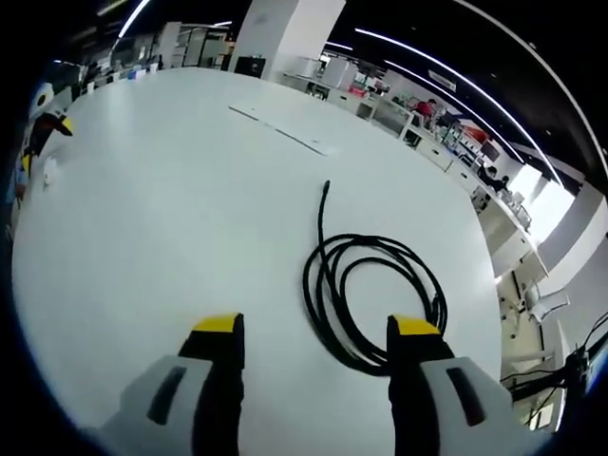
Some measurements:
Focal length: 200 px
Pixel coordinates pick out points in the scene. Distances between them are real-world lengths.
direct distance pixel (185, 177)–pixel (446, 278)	37.1 cm
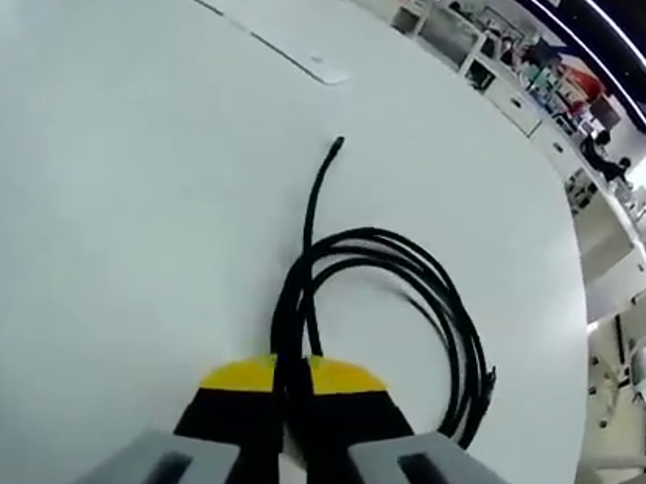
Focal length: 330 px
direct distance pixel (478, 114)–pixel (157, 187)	63.2 cm
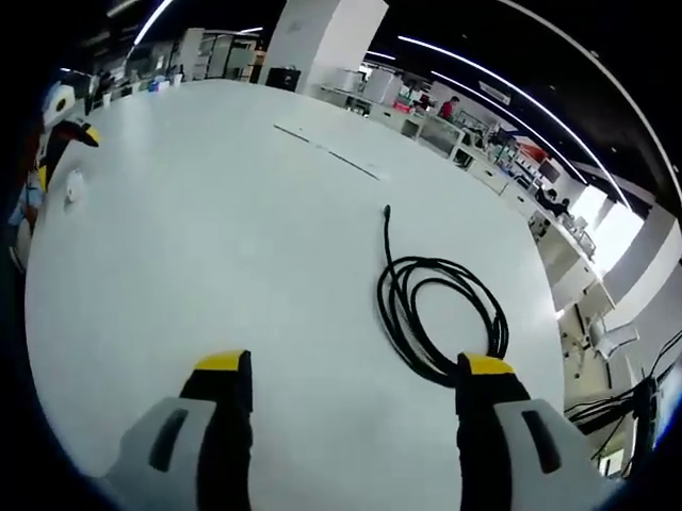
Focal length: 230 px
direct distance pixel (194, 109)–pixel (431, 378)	83.5 cm
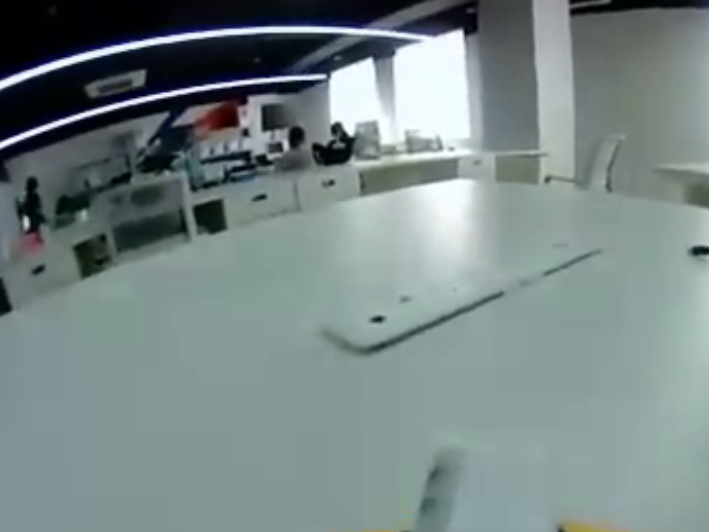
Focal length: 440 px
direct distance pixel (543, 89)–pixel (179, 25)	402.1 cm
